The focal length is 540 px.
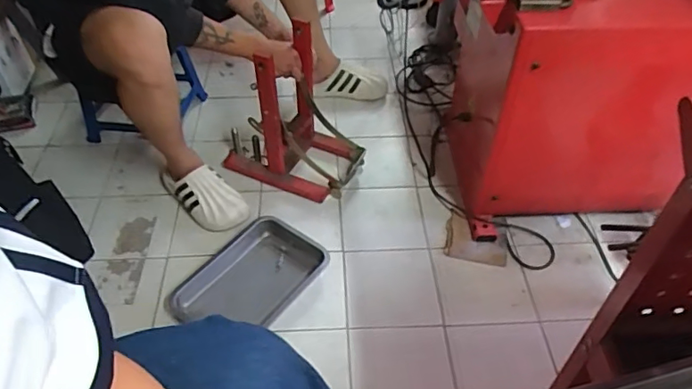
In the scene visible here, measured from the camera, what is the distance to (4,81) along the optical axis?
4.289ft

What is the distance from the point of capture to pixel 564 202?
1.251 m

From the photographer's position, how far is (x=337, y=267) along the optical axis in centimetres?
115.3

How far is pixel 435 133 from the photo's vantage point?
1.418 m

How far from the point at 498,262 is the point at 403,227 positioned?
0.225 metres

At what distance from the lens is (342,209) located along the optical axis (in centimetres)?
128.5

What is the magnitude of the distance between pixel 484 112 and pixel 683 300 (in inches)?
28.05

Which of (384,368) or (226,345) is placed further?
(384,368)

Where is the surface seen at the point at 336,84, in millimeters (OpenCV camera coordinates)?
(-26, -304, 1483)

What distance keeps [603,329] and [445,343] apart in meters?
0.480

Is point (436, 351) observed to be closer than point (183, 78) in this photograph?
Yes

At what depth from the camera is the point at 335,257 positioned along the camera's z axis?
46.08 inches

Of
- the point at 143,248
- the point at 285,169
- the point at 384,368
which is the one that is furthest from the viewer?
the point at 285,169

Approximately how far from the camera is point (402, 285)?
1.156 m

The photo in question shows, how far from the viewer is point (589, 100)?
1096mm

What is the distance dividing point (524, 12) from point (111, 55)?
690mm

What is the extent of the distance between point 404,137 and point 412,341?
0.578 metres

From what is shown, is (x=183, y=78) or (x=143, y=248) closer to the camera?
(x=143, y=248)

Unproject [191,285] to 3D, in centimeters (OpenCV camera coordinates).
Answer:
(-32.2, 19.0, 111.9)

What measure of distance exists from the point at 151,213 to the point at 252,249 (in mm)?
253

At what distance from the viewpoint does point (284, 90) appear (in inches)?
58.11

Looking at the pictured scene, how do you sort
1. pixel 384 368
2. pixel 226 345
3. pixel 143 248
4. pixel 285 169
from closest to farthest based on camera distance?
pixel 226 345 → pixel 384 368 → pixel 143 248 → pixel 285 169

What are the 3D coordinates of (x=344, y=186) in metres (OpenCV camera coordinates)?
(-0.003, -0.020, 1.285)
